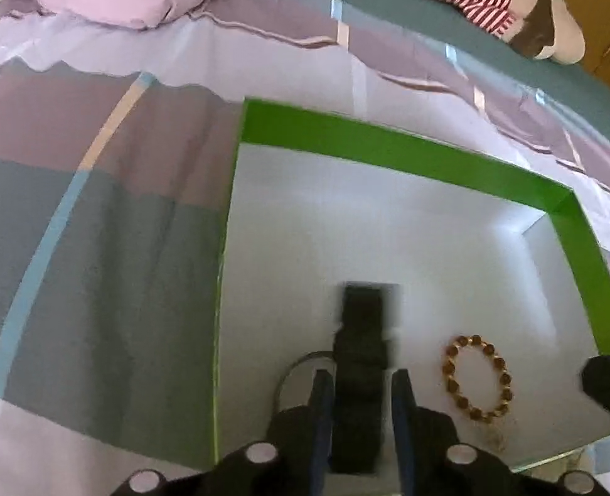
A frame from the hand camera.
Tell me how far into the scene the spot at pixel (227, 61) sits, measured from the camera.
=> 345 mm.
Give me the depth of the spot at pixel (259, 3).
=> 446 mm.
What's the distance from my viewpoint to the spot at pixel (314, 422)?
=> 88 mm.
What's the difference between how far the spot at pixel (408, 78) is and how far the spot at pixel (585, 291) is from the camera?
=> 174 mm.
